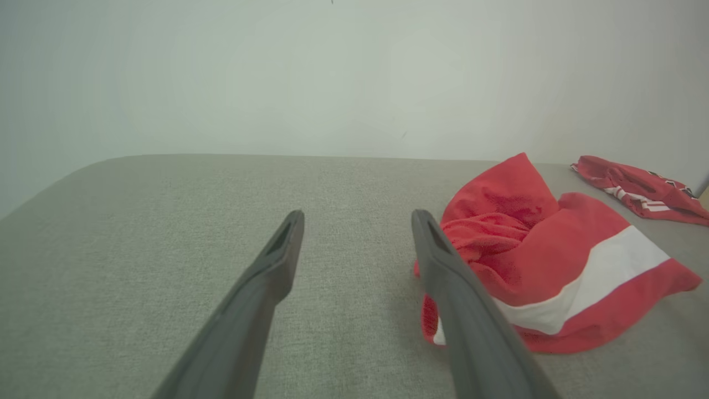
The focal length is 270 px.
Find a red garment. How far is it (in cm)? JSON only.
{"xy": [569, 267], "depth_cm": 18.7}
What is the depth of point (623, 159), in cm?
80.7
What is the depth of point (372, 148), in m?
0.656
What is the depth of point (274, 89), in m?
0.552
